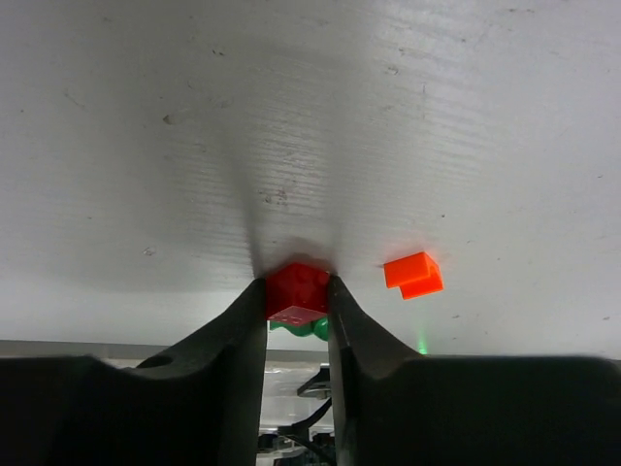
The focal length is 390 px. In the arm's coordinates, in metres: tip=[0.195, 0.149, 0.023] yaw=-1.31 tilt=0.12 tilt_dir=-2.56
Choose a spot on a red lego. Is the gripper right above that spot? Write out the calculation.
Red lego: at (298, 286)
Spot straight below the gripper: (299, 285)
Error right in the picture ≈ 0.001 m
Error up in the picture ≈ 0.010 m
Picture right, in the arm's axes = (cos(yaw), sin(yaw)) = (cos(-1.31), sin(-1.31)) = (0.258, -0.966)
Picture up, in the arm's axes = (-sin(yaw), cos(yaw)) = (0.966, 0.258)
Move = error right · picture right + error up · picture up = 0.001 · (0.258, -0.966) + 0.010 · (0.966, 0.258) = (0.010, 0.002) m
New position = tip + move = (0.195, 0.149) + (0.010, 0.002) = (0.205, 0.151) m
Distance to move = √(0.010² + 0.002²) = 0.010 m
Lined up (within 0.02 m)? 0.010 < 0.02, so yes
